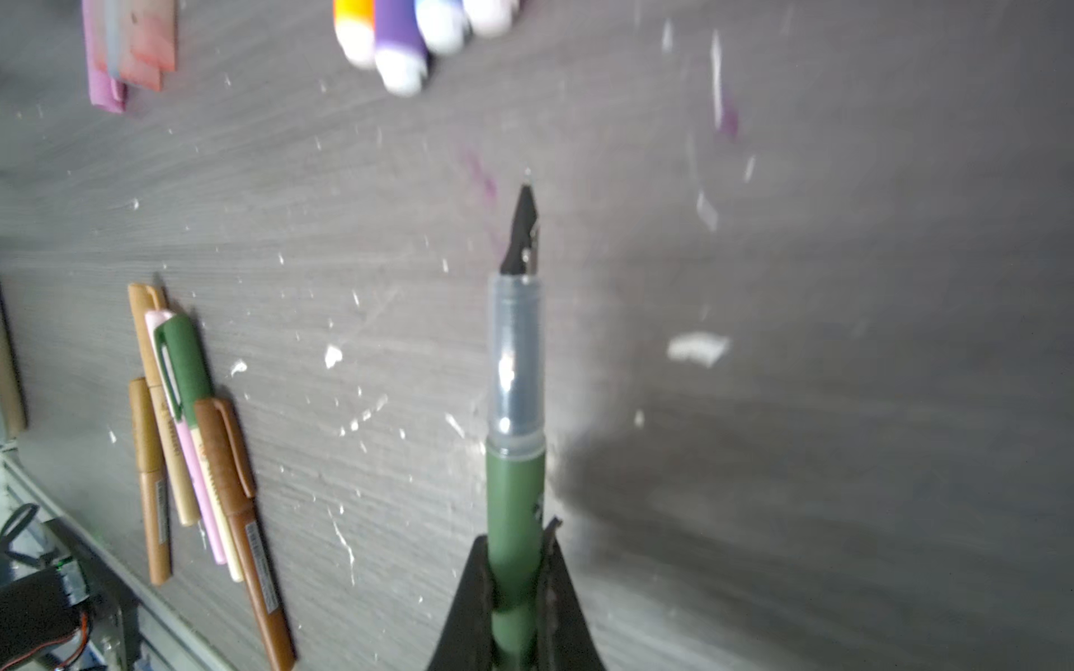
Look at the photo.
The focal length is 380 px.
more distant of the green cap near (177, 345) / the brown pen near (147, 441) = brown pen
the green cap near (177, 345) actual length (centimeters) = 5.4
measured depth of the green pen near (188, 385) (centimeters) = 19.7
